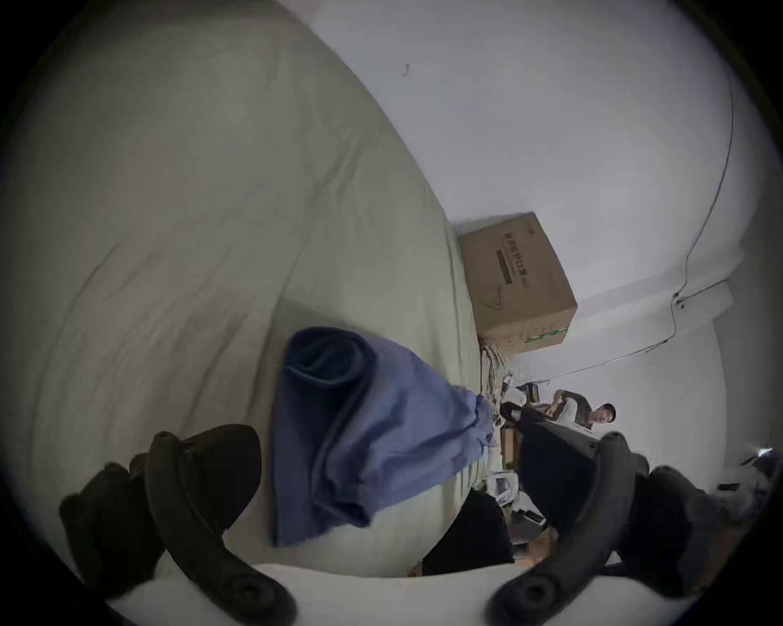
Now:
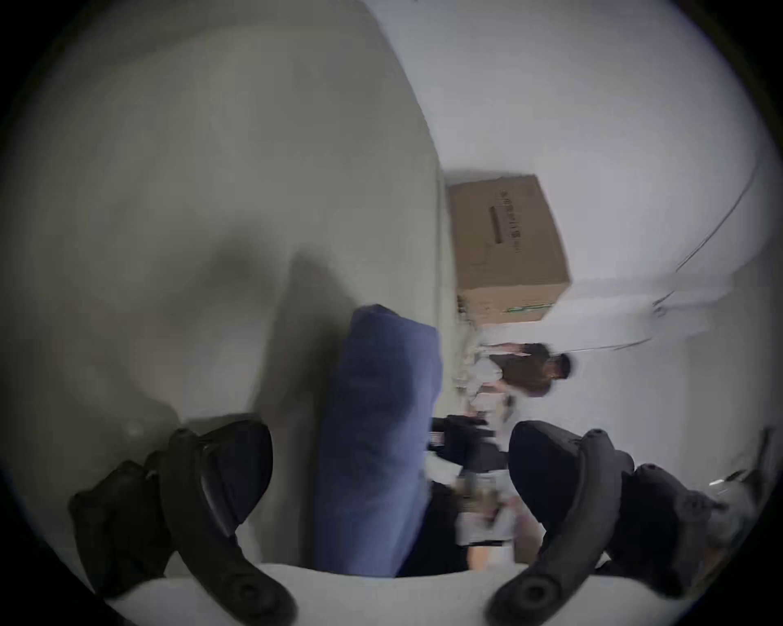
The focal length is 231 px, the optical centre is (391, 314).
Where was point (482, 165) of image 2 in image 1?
[484, 213]
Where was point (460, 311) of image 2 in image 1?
[482, 349]
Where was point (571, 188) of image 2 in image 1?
[567, 215]
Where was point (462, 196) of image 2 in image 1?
[471, 244]
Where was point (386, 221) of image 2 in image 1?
[418, 308]
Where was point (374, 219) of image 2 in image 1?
[412, 311]
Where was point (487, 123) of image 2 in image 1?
[482, 176]
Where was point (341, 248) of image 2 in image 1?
[400, 338]
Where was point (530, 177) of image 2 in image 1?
[529, 215]
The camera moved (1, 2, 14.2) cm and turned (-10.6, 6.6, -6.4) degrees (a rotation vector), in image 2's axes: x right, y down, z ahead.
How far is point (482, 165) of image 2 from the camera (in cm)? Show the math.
In image 1: (484, 213)
Lens distortion: too large to triangulate
Depth by eye: about 90.7 cm
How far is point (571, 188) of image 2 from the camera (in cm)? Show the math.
In image 1: (567, 215)
Lens distortion: too large to triangulate
Depth by eye: about 88.8 cm
